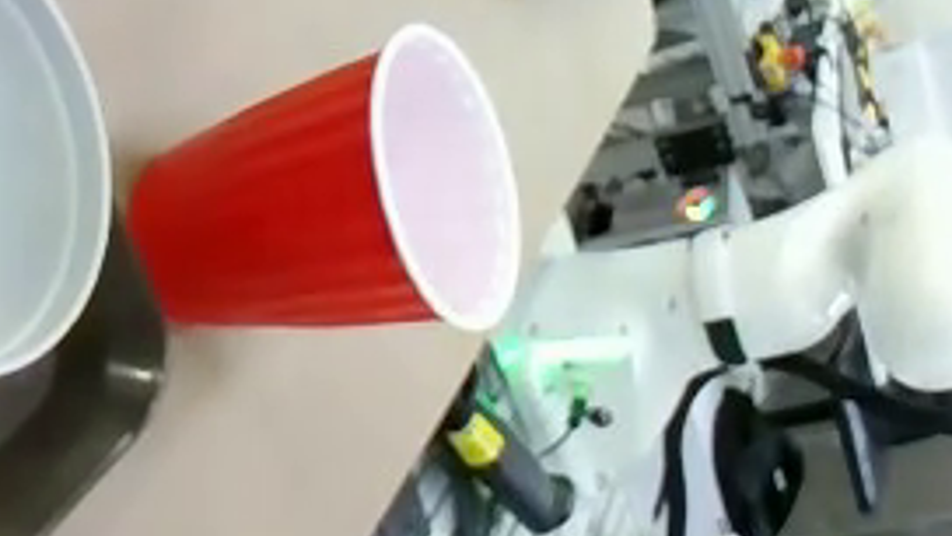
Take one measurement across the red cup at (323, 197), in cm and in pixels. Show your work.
Actual size: about 7.7 cm
Edge pixels: (274, 98), (385, 321)
Size in the image = sqrt((385 - 274)^2 + (321 - 98)^2) = 249 px
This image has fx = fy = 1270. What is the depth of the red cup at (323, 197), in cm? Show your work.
Depth = focal length * actual size / size in the image = 1270 * 7.7 / 249 = 39.3 cm
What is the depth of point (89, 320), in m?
0.37
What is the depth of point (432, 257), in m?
0.41
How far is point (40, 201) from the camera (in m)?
0.32
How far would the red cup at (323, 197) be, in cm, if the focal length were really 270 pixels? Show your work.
Depth = focal length * actual size / size in the image = 270 * 7.7 / 249 = 8.3 cm
